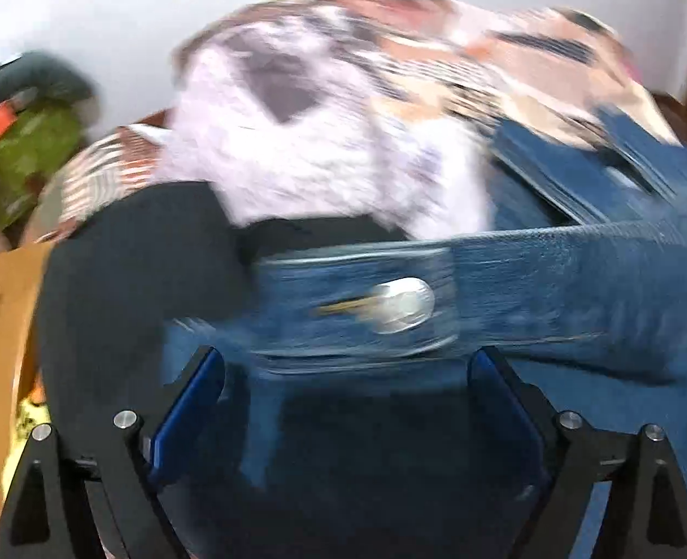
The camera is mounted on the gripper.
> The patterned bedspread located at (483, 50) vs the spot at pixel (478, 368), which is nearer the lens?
spot at pixel (478, 368)
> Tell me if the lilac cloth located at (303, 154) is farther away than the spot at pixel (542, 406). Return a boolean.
true
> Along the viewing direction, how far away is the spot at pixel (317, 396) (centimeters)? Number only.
12.4
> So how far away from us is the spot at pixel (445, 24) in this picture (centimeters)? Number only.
34.0
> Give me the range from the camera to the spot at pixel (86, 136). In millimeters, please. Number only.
1046
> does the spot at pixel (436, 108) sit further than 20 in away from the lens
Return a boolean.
false
